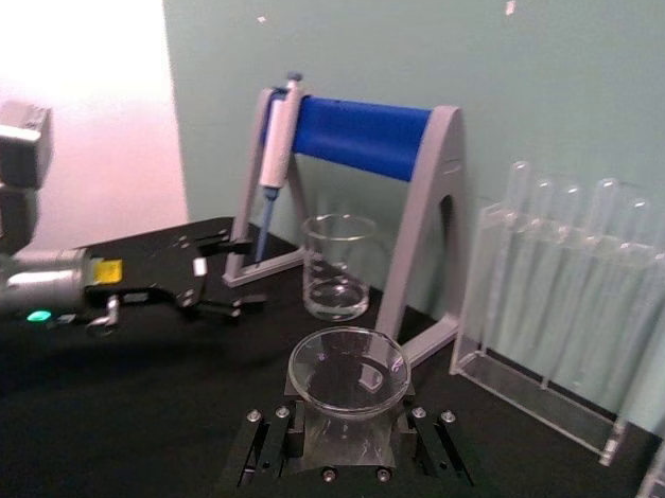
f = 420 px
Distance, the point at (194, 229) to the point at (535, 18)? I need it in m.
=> The actual distance between the point at (194, 229) and the point at (535, 18) is close to 0.636 m.
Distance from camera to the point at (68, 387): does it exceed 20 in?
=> no
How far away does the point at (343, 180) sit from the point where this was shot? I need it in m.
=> The point at (343, 180) sits 0.617 m from the camera.
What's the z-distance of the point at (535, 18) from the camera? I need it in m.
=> Along the camera's viewing axis, the point at (535, 18) is 0.371 m out.
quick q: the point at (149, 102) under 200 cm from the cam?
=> yes
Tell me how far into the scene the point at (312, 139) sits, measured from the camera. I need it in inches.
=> The camera sees the point at (312, 139) at a depth of 19.2 in.
